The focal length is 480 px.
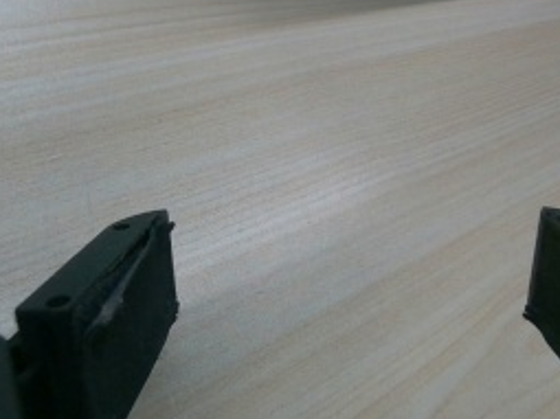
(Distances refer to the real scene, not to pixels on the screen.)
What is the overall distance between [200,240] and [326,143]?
0.059 meters

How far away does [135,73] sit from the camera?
6.25 inches

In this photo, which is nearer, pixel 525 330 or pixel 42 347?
pixel 42 347

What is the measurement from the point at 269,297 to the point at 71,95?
0.085 metres

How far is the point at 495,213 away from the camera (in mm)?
177

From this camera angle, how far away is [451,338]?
14.7cm

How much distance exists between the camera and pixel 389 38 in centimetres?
20.7

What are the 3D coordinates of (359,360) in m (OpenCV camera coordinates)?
(0.023, 0.043, 0.135)

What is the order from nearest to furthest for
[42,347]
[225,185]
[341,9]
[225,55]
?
[42,347] → [225,185] → [225,55] → [341,9]

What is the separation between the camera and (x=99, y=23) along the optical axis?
0.164 m

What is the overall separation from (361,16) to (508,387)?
0.523ft

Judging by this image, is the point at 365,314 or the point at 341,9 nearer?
the point at 365,314

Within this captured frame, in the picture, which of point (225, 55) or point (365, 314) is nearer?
point (365, 314)

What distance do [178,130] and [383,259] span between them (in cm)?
7.7

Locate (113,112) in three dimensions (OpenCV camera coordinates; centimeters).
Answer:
(-5.1, -3.0, 14.9)

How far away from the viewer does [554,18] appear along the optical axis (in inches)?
10.36

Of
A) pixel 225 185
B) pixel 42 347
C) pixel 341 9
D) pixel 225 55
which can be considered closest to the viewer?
pixel 42 347

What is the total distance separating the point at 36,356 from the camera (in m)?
0.065

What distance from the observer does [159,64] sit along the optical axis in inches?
6.42

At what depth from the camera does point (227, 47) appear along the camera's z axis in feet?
0.576

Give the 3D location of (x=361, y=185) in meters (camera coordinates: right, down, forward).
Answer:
(0.028, -0.008, 0.164)

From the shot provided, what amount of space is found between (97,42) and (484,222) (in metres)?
0.149

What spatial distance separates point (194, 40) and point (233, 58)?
0.049ft
